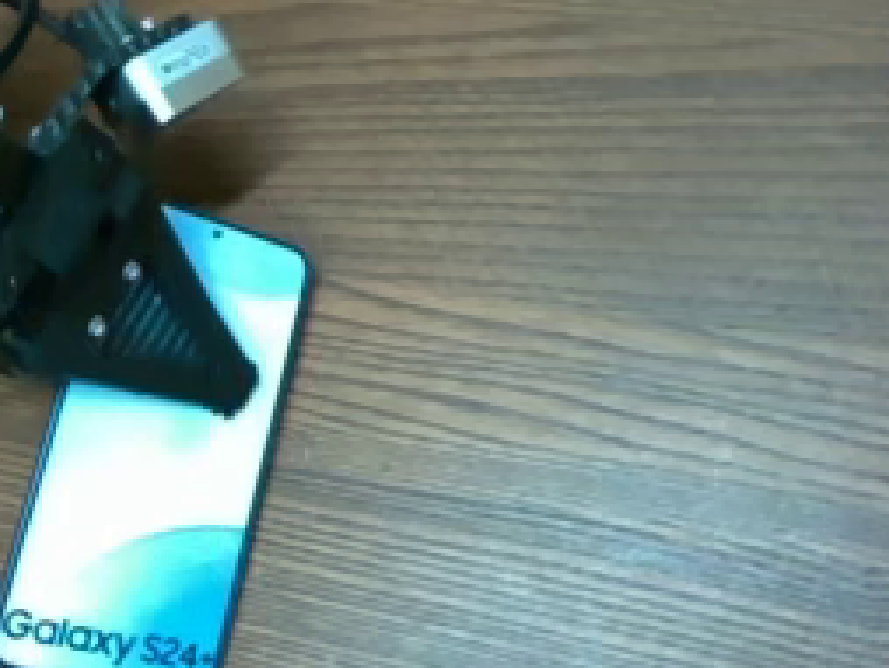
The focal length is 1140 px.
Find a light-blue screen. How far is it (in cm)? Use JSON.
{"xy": [145, 501], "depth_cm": 37.9}
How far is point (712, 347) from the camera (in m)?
0.393
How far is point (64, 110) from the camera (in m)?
0.354
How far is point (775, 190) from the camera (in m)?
0.410
